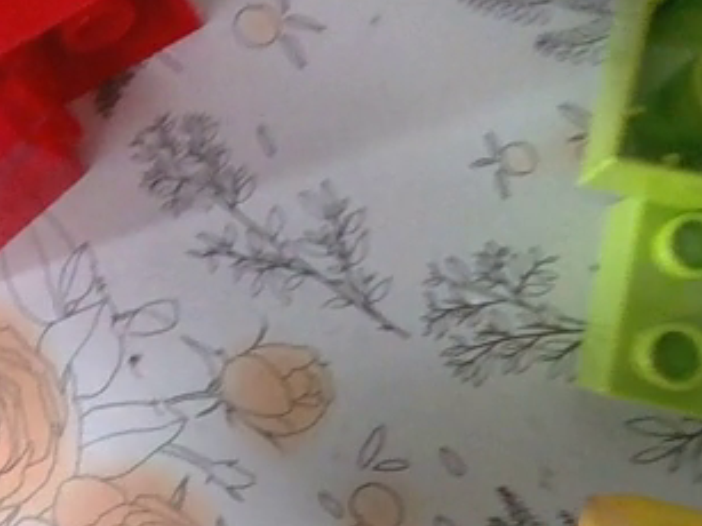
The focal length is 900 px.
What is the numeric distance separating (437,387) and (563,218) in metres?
0.036

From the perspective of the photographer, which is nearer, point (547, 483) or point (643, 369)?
point (643, 369)

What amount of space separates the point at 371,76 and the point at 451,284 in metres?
0.039

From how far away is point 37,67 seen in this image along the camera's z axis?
14.4 cm

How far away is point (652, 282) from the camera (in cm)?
13.6

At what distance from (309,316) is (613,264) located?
1.97 inches

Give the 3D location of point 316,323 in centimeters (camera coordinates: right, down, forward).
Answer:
(-0.6, 1.0, 15.7)

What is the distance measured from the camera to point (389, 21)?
0.160 m

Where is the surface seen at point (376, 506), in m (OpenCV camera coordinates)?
(0.004, 0.041, 0.155)

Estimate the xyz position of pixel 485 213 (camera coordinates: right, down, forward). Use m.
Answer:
(0.023, -0.009, 0.157)

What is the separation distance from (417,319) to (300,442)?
0.096 feet

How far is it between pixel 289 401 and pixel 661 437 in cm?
6.1

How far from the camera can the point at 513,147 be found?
0.518 feet

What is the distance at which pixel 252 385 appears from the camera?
15.7 centimetres

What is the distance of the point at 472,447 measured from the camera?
0.155m

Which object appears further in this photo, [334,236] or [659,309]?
[334,236]

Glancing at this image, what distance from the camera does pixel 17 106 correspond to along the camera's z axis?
0.438 ft

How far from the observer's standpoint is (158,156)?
16.0 cm

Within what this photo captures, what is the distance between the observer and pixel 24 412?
157 millimetres

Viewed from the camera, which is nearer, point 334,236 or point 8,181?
point 8,181

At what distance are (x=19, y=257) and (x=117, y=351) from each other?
2.6 cm
